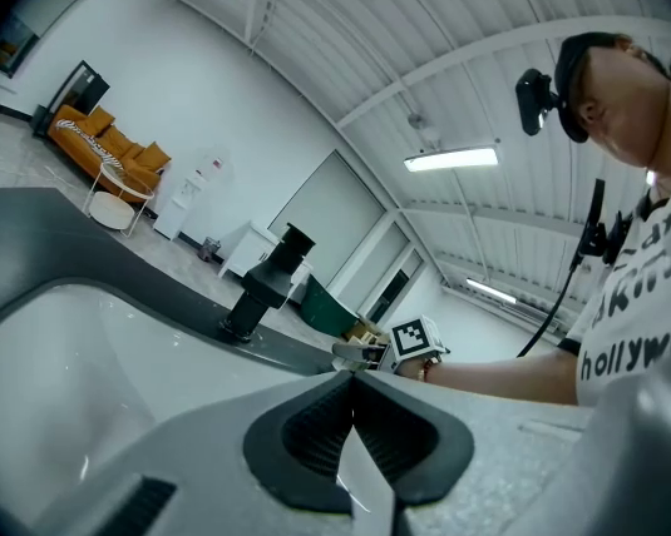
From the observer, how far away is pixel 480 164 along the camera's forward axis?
1.387 metres

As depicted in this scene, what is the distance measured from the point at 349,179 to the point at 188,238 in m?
2.731

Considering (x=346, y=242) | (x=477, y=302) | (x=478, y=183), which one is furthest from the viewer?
(x=477, y=302)

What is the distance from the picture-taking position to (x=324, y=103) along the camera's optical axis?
237.8 centimetres

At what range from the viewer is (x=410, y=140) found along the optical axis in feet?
7.096

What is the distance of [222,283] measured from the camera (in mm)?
2146

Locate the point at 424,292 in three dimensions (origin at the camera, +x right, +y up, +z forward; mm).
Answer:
(2450, -664, 4849)

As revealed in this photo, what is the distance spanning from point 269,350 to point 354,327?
3238 millimetres

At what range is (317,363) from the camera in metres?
0.363

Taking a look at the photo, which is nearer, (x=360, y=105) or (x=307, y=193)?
(x=360, y=105)

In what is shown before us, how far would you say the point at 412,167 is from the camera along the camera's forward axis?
7.083 feet

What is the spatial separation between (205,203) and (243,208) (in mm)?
552

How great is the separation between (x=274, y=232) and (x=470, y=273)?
4.066 meters

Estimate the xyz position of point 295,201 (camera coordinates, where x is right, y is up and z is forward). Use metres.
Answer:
(-0.645, 1.072, 2.941)

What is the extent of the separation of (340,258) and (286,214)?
1306 mm

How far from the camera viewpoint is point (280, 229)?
2975 mm

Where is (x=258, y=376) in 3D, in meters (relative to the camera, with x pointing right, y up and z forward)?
(-0.112, -0.154, 0.240)

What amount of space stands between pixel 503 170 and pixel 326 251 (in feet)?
9.476

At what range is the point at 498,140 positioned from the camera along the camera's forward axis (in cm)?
128.4

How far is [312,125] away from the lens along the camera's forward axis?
2.648 m

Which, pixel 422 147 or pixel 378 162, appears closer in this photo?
pixel 422 147

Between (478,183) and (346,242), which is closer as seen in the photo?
(478,183)

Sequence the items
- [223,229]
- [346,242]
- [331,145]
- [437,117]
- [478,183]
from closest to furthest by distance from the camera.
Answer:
[437,117] < [478,183] < [223,229] < [331,145] < [346,242]
